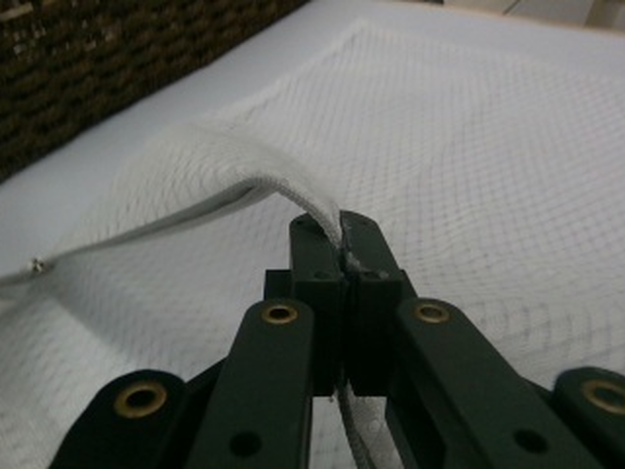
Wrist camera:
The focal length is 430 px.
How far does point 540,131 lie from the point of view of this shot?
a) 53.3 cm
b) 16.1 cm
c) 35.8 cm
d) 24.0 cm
d

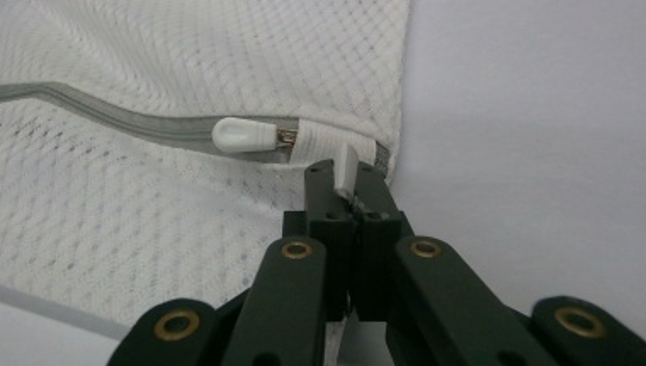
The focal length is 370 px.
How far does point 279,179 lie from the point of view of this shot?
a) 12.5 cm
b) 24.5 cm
a

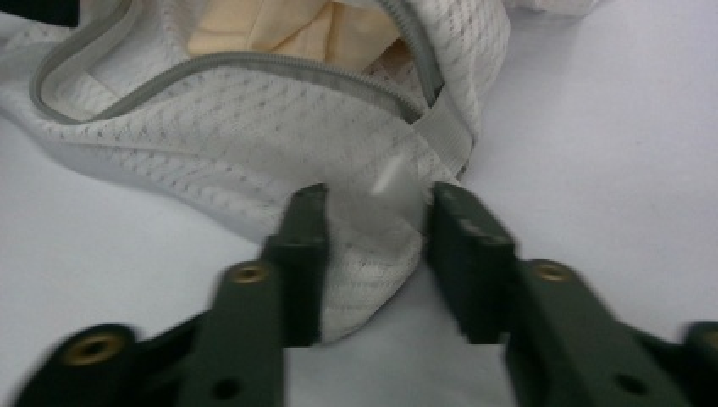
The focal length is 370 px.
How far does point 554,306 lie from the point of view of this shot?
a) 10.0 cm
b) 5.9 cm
b

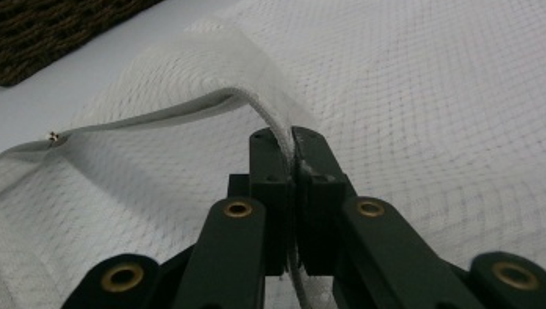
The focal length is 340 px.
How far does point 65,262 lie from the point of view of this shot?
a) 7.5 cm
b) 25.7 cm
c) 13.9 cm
c

